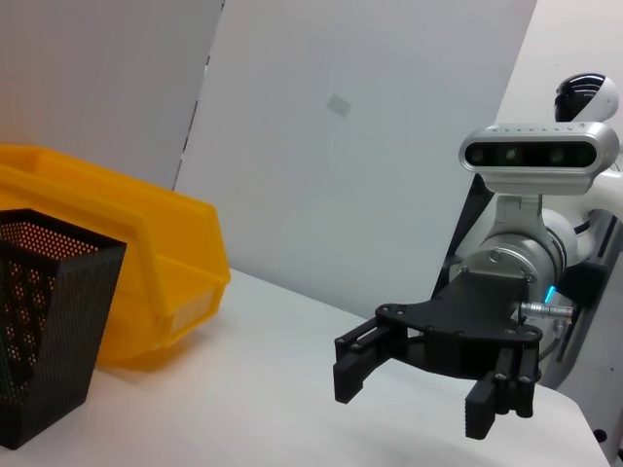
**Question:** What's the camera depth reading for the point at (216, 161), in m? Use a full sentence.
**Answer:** The point at (216, 161) is at a depth of 0.845 metres.

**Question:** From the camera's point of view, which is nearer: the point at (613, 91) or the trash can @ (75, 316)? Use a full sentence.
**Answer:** Comparing how far the point at (613, 91) and the trash can @ (75, 316) are from the camera, the nearer is the trash can @ (75, 316).

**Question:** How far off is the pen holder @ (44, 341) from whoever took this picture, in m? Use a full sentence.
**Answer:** The pen holder @ (44, 341) appears at a camera distance of 0.310 metres.

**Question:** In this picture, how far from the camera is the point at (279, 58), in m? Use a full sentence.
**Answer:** The estimated depth of the point at (279, 58) from the camera is 0.816 metres.

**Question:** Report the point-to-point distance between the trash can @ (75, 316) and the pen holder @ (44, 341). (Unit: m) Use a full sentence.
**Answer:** The distance separating the trash can @ (75, 316) and the pen holder @ (44, 341) is roughly 0.026 metres.

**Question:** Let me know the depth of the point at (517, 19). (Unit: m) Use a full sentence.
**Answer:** The point at (517, 19) has a depth from the camera of 0.763 metres.

